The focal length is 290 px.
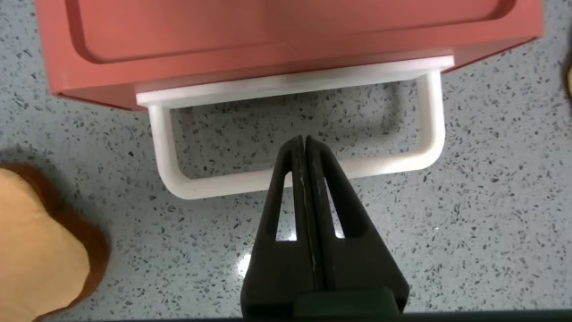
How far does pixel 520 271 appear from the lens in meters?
0.202

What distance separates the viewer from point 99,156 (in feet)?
0.604

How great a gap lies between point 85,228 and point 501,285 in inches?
11.03

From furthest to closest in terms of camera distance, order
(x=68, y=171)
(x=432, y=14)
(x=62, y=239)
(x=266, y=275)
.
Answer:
(x=68, y=171)
(x=62, y=239)
(x=432, y=14)
(x=266, y=275)

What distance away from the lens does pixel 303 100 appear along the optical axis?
7.38 inches

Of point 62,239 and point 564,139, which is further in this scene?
point 564,139

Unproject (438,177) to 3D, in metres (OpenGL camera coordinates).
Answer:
(0.107, -0.012, -0.195)

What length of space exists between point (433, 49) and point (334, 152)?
3.48 inches

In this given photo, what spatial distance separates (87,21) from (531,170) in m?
0.269

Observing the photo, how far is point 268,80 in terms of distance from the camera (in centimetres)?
12.8

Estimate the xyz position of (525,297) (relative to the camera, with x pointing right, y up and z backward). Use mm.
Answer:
(173, -97, -203)

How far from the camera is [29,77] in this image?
180 mm

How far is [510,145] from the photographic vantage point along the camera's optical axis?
0.196 meters

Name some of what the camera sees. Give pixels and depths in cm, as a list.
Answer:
- red drawer (286, 40): 11.0 cm
- white handle (429, 134): 14.9 cm

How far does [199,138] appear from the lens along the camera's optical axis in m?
0.186

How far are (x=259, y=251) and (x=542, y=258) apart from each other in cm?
23.2

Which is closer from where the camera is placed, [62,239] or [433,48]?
[433,48]

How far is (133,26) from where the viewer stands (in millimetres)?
110
